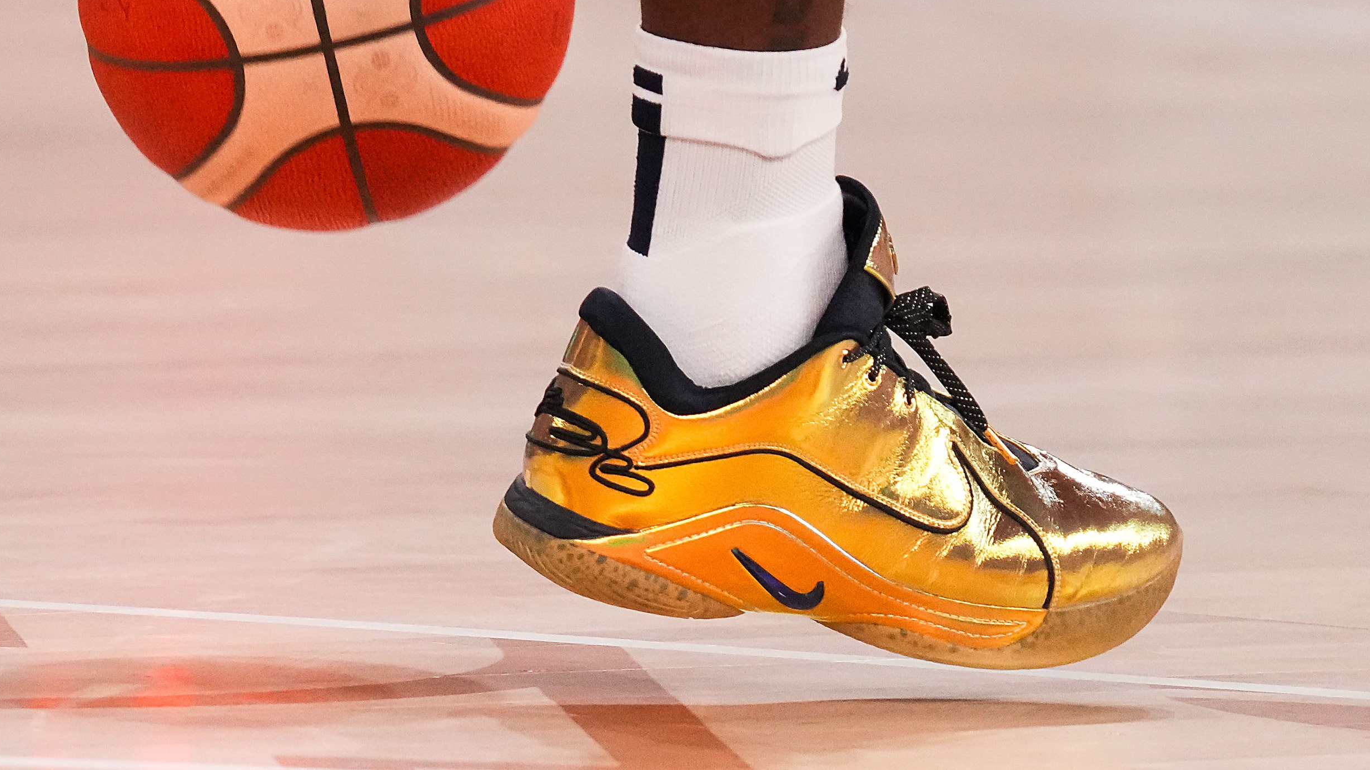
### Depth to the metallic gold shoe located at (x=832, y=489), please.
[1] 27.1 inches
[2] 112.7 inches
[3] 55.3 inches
[3] 55.3 inches

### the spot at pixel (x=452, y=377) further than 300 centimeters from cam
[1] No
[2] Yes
[1] No

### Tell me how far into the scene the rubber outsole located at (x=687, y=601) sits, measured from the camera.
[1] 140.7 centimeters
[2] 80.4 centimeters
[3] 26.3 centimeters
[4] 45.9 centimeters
[1] 140.7 centimeters

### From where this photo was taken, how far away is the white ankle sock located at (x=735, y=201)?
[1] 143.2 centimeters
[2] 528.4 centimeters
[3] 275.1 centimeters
[1] 143.2 centimeters

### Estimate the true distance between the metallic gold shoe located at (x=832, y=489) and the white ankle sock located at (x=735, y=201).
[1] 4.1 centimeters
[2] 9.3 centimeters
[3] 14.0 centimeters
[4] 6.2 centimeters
[3] 14.0 centimeters

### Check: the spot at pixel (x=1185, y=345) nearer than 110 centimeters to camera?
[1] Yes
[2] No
[2] No

